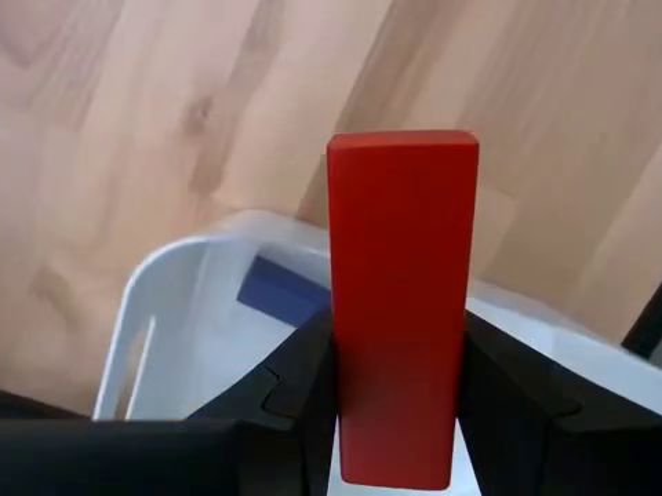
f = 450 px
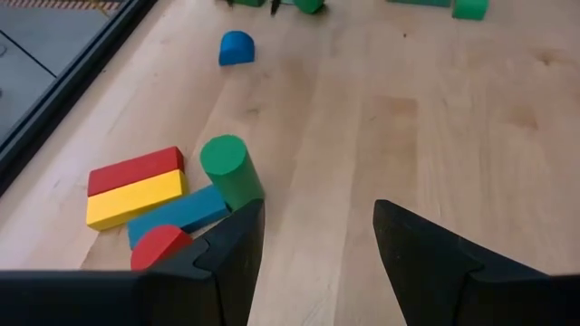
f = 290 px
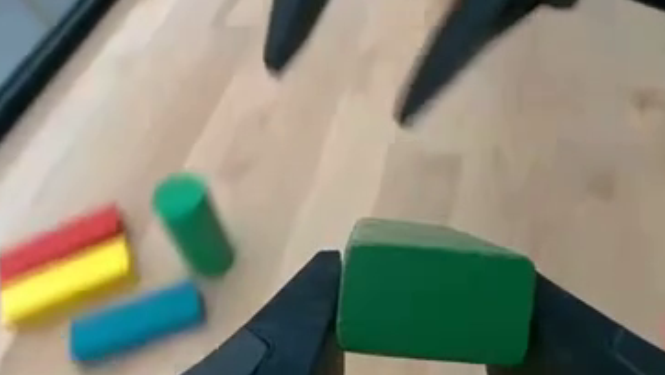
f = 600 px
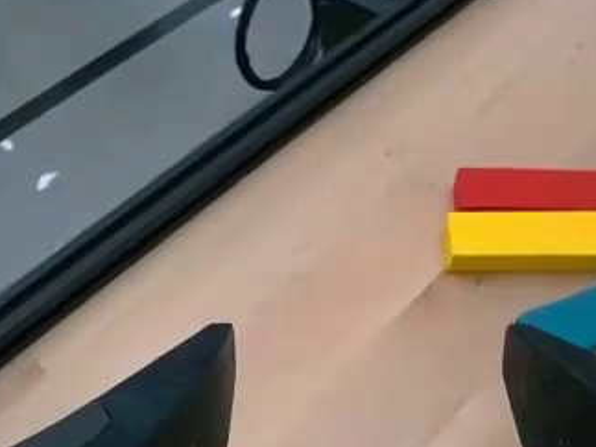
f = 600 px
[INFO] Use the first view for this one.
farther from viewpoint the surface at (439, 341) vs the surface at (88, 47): The surface at (88, 47).
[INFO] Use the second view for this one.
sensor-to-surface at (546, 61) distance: 11 inches.
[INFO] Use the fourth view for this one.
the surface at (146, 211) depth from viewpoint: 12 inches.
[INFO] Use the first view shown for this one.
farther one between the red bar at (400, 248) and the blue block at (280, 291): The blue block.
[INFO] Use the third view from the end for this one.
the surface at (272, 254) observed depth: 8 inches.
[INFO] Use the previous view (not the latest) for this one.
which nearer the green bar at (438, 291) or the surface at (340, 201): The green bar at (438, 291).
